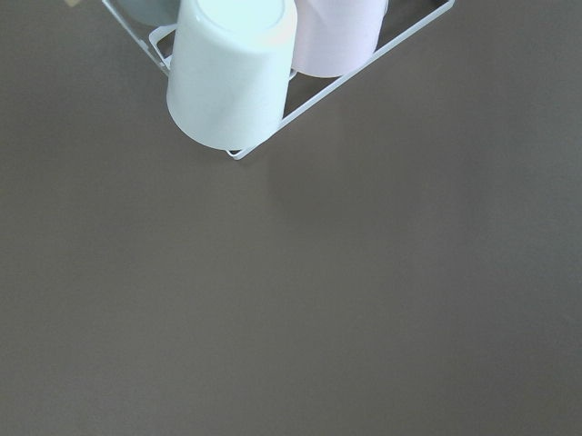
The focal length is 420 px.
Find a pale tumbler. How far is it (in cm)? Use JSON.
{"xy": [233, 44], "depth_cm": 18.6}
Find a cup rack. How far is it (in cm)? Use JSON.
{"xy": [409, 15], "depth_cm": 32.7}
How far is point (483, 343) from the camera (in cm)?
30.0
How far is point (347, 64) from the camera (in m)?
0.247
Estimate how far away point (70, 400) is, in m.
0.310
